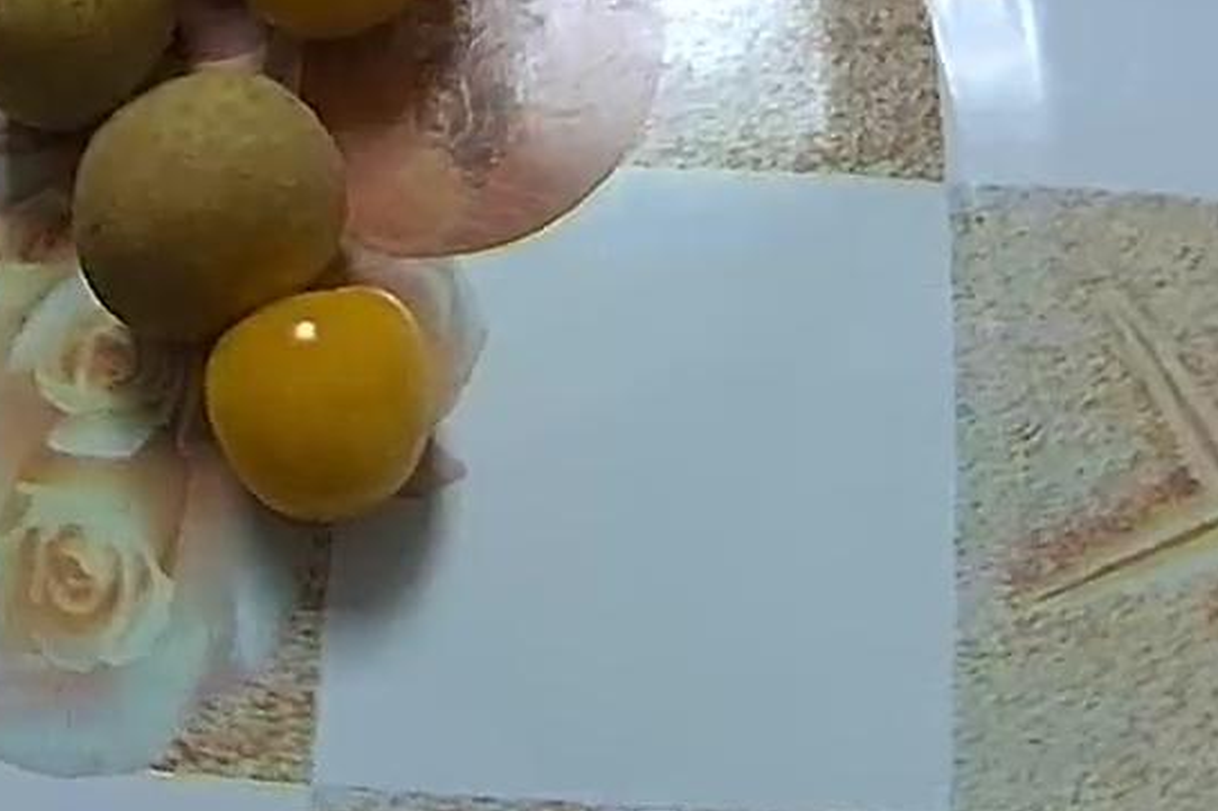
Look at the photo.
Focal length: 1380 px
In which direction, left or right, would the tan round fruit seen at (x=214, y=185) need to slide to be horizontally centred in this wrist-camera image? Return JSON.
=> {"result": "right"}
Is the tan round fruit seen at (x=214, y=185) under 11 millimeters across? Return JSON.
=> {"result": false}
